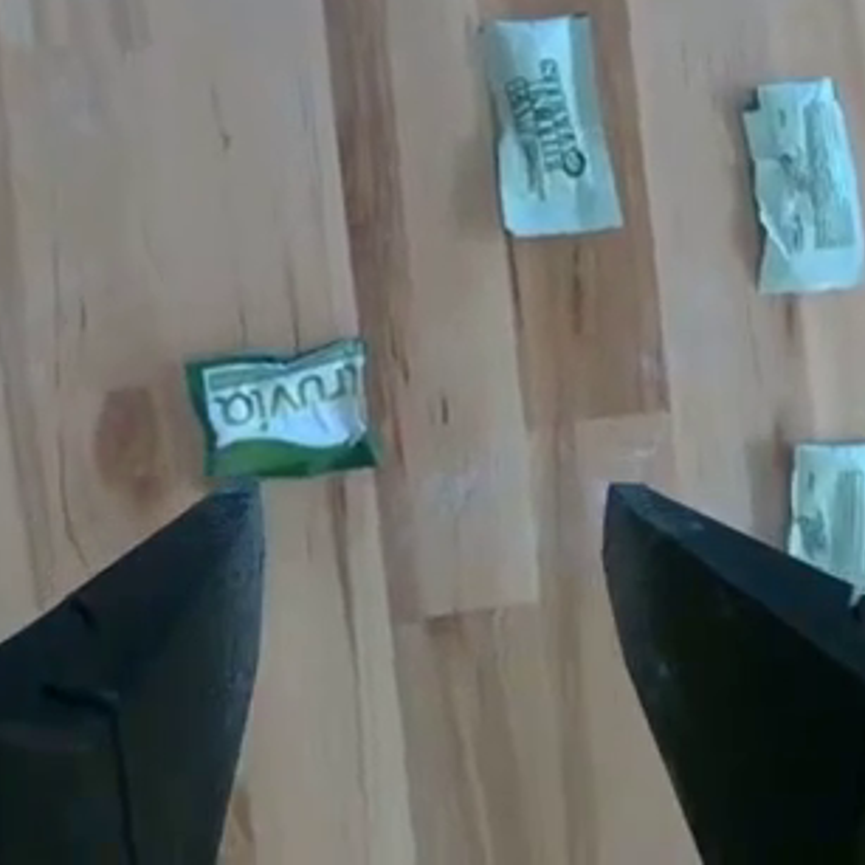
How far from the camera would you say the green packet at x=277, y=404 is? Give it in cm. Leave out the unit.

24.5

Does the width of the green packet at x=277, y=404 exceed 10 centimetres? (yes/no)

No

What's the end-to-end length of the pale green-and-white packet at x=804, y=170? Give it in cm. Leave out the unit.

6.1

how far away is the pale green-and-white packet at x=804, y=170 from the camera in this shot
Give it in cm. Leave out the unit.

26.4

